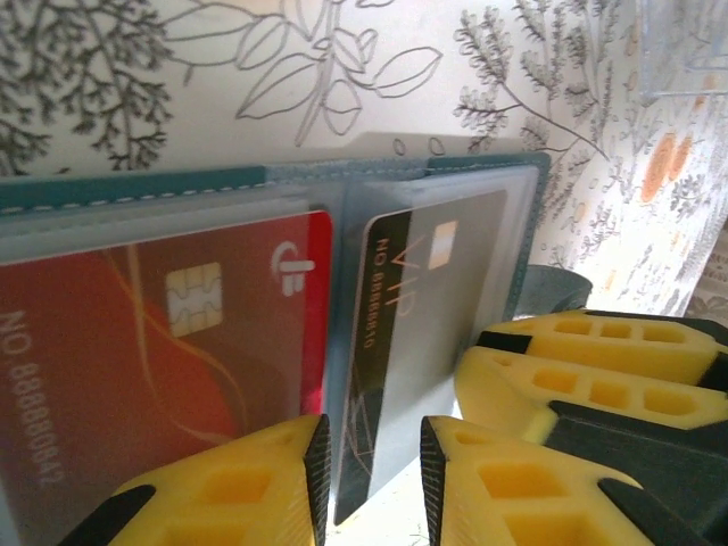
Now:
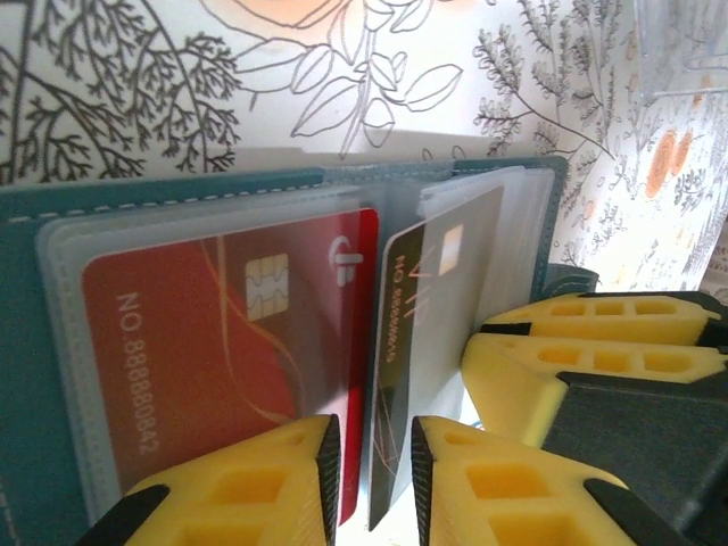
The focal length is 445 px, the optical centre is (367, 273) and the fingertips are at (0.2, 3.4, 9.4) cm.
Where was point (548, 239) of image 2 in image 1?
[530, 240]
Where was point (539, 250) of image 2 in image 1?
[520, 252]
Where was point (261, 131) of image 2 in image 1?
[198, 110]
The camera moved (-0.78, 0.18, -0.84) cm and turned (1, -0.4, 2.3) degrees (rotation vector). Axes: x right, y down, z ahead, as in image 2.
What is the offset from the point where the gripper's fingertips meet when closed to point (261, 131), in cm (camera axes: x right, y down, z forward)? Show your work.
Same point in image 1: (198, 110)
Lens distortion: small
With the camera's turn undone = (198, 110) rotated by (-1, 0.4, -2.3) degrees = (196, 126)
Parallax in x = 196 - 261 = -65 px
Pixels from centre = 196 - 367 = -171 px
Depth = (focal length * move right - pixels from centre * move ahead) / parallax = (445 * (-0.78) - (-171) * (-0.84)) / (-65) = (-347.1 - 143.64) / (-65) = -490.74 / (-65) = 7.5 cm
Right of the camera = (x - centre x) * depth / focal length = (261 - 367) * 7.5 / 445 = -1.8 cm
Down from the camera = (y - centre y) * depth / focal length = (131 - 273) * 7.5 / 445 = -2.4 cm
Offset = (right, down, depth) - fingertips = (-1.8, -2.4, 7.5) - (0.2, 3.4, 9.4) = (-2.0, -5.8, -1.9) cm
Would closing now pinch that exact spot? no
